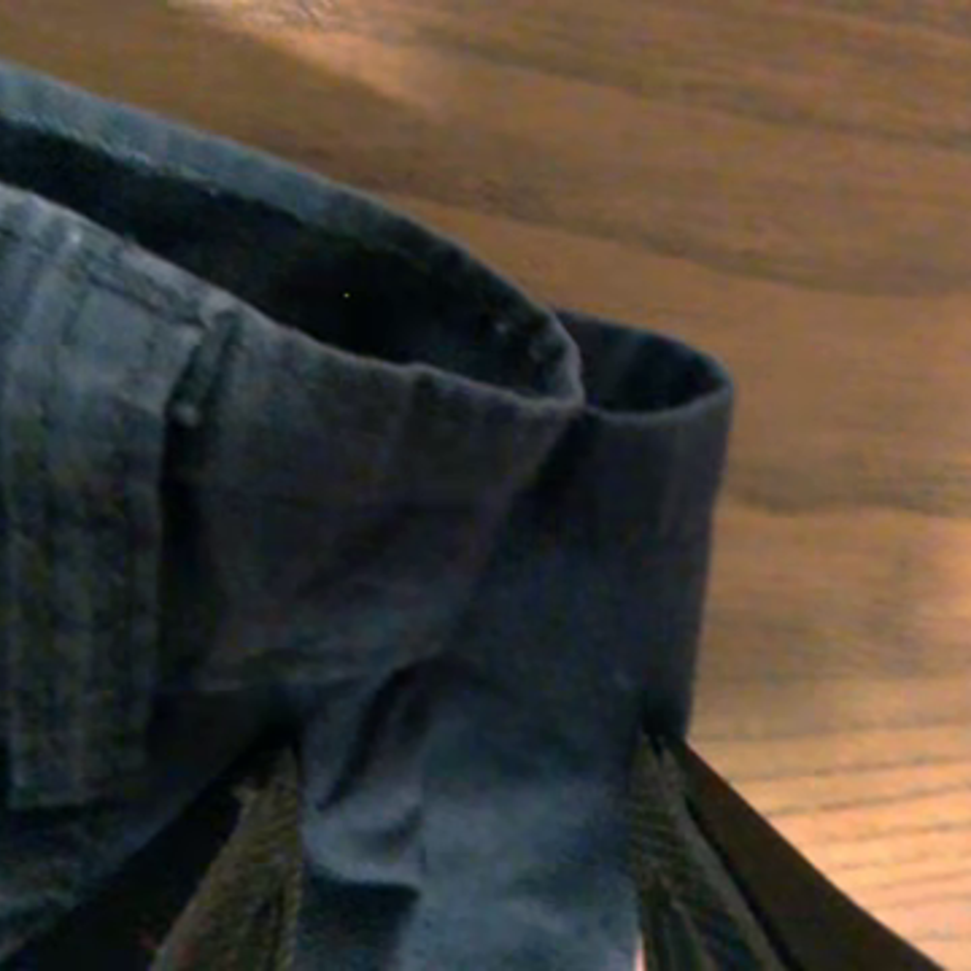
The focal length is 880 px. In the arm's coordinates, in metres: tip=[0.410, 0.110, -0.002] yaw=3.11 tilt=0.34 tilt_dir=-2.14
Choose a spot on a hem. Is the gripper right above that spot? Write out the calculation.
Hem: pixel (497, 675)
Where the gripper would land: (450, 778)
Offset right in the picture ≈ 0.006 m
Offset up in the picture ≈ 0.012 m
Picture right, in the arm's axes = (cos(yaw), sin(yaw)) = (cos(3.11), sin(3.11)) = (-1.000, 0.032)
Picture up, in the arm's axes = (-sin(yaw), cos(yaw)) = (-0.032, -1.000)
Move = offset right × picture right + offset up × picture up = 0.006 × (-1.000, 0.032) + 0.012 × (-0.032, -1.000) = (-0.006, -0.012) m
Goal = tip + move = (0.410, 0.110) + (-0.006, -0.012) = (0.404, 0.098) m
Length of the move = √((-0.006)² + (-0.012)²) = 0.013 m
Lined up (within 0.02 m)? 0.013 < 0.02, so yes
